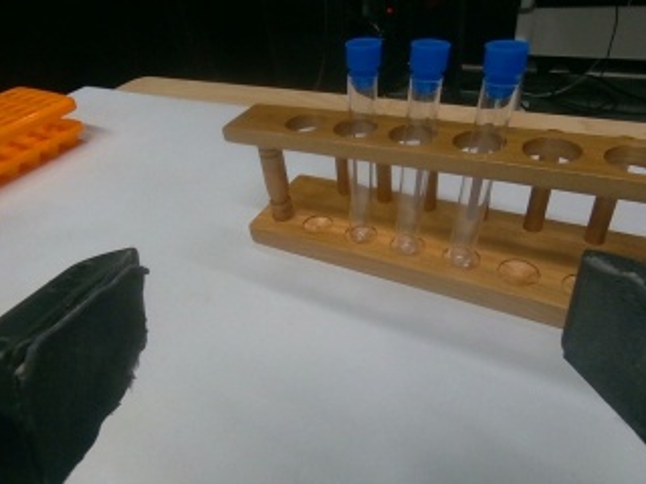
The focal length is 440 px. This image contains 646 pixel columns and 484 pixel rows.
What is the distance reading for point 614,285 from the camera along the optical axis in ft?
0.25

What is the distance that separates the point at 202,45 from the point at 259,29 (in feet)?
0.72

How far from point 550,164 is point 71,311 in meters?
0.17

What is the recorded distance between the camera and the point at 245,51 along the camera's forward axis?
1554mm

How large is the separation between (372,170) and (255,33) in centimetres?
144.9

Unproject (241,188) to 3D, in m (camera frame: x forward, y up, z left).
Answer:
(0.355, 0.044, 0.067)

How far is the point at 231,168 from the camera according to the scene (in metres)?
0.38

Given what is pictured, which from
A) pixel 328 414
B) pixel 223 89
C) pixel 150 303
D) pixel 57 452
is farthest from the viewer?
pixel 223 89

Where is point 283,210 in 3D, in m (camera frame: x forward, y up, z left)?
(0.284, 0.020, 0.026)

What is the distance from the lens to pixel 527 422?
0.602ft

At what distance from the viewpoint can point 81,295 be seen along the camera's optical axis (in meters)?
0.07

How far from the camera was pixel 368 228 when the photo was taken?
0.26 meters

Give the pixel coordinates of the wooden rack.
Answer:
(487, 190)

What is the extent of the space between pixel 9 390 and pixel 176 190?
330mm

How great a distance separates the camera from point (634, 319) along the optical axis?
0.07 m

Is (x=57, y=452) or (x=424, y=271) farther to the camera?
(x=424, y=271)

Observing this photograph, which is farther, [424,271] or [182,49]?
[182,49]

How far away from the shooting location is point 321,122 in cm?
24.1
